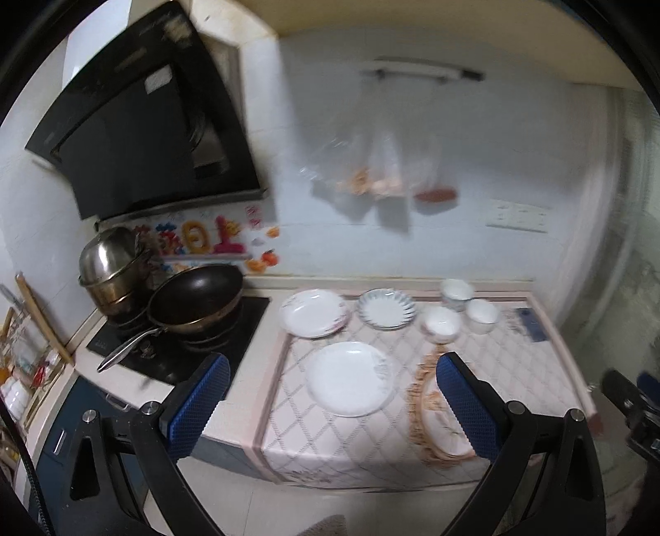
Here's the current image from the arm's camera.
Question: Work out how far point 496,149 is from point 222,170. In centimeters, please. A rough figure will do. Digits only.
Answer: 72

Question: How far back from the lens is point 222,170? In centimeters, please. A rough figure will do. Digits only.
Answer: 56

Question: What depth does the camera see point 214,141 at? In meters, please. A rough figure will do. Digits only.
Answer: 0.50

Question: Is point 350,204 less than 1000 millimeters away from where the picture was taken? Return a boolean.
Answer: True

